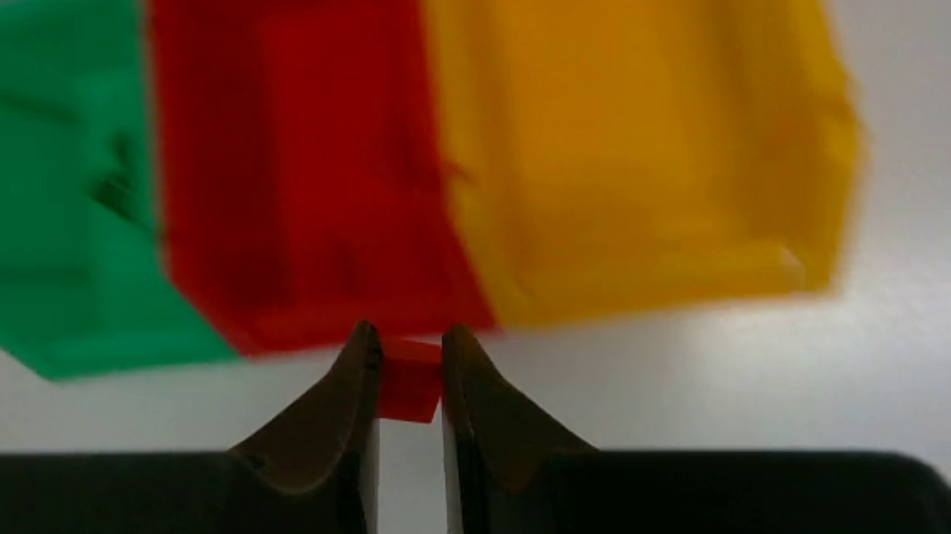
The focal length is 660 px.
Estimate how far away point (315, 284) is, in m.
0.322
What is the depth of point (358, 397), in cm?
9.8
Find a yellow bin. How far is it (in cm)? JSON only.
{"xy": [654, 133], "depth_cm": 27.5}
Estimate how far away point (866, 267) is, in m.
0.249
